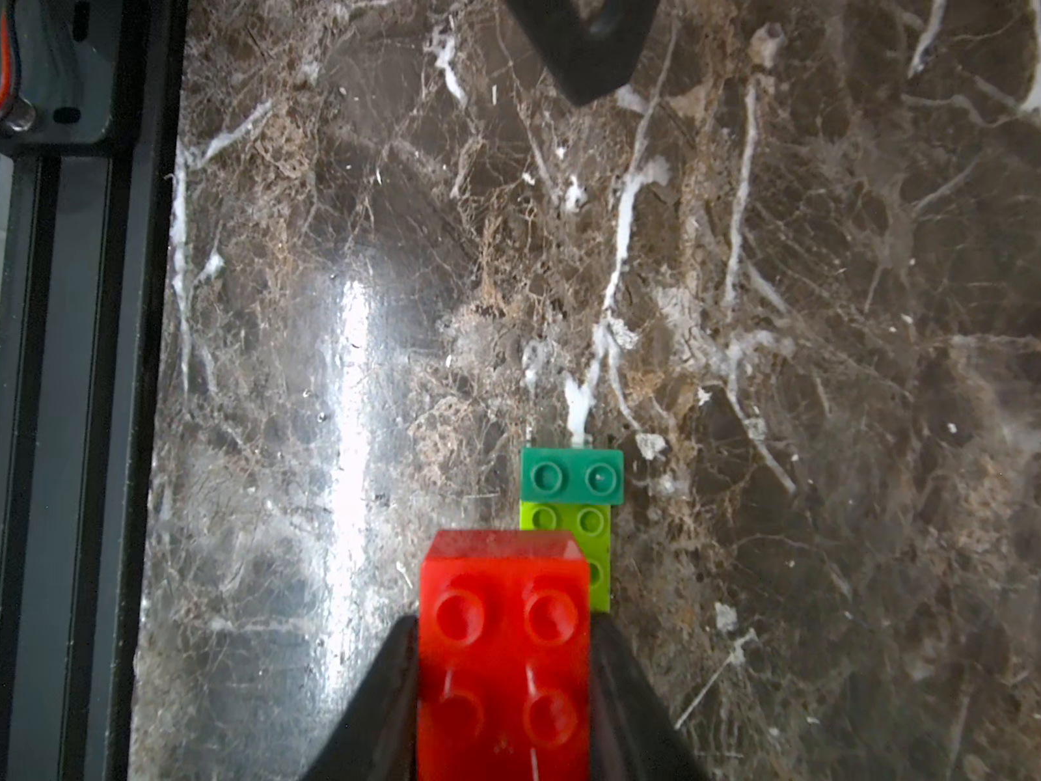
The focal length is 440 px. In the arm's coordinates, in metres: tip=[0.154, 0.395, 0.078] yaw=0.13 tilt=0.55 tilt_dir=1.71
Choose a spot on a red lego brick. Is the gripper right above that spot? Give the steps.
Red lego brick: pixel (504, 584)
Spot straight below the gripper: (508, 638)
Gap right in the picture ≈ 0.000 m
Gap up in the picture ≈ 0.015 m
Picture right, in the arm's axes = (cos(yaw), sin(yaw)) = (cos(0.13), sin(0.13)) = (0.992, 0.130)
Picture up, in the arm's axes = (-sin(yaw), cos(yaw)) = (-0.130, 0.992)
Move = gap right · picture right + gap up · picture up = 0.000 · (0.992, 0.130) + 0.015 · (-0.130, 0.992) = (-0.002, 0.015) m
New position = tip + move = (0.154, 0.395) + (-0.002, 0.015) = (0.152, 0.410) m
Length of the move = √((-0.002)² + 0.015²) = 0.015 m
Lined up (within 0.02 m)? 0.015 < 0.02, so yes
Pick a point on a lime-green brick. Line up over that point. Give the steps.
Lime-green brick: pixel (587, 519)
Spot straight below the gripper: (508, 638)
Gap right in the picture ≈ 0.025 m
Gap up in the picture ≈ 0.016 m
Picture right, in the arm's axes = (cos(yaw), sin(yaw)) = (cos(0.13), sin(0.13)) = (0.992, 0.130)
Picture up, in the arm's axes = (-sin(yaw), cos(yaw)) = (-0.130, 0.992)
Move = gap right · picture right + gap up · picture up = 0.025 · (0.992, 0.130) + 0.016 · (-0.130, 0.992) = (0.023, 0.019) m
New position = tip + move = (0.154, 0.395) + (0.023, 0.019) = (0.177, 0.414) m
Length of the move = √(0.023² + 0.019²) = 0.030 m
Lined up before the move (within 0.02 m)? 0.030 ≥ 0.02, so no
